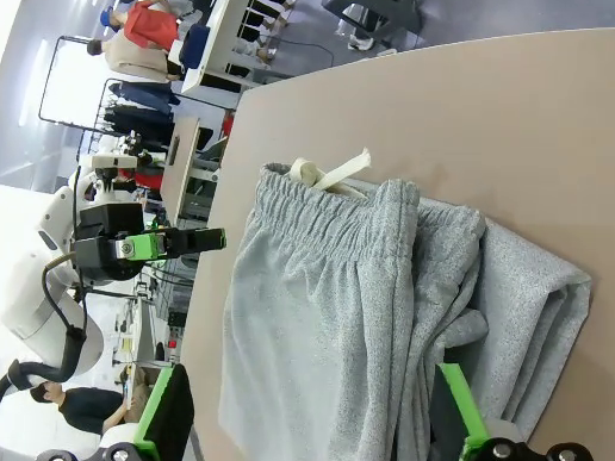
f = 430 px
Can you tell me which is farther away, point [440, 33] or point [374, 164]?
Point [440, 33]
Using depth, how far is point [590, 337] from point [513, 12]? Report lengths in cm.
Around 149.7 cm
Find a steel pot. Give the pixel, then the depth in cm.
Steel pot not found
Where along the depth axis is the training pants @ [358, 337], counting from the camera? Report lengths in cm.
Around 19.8 cm
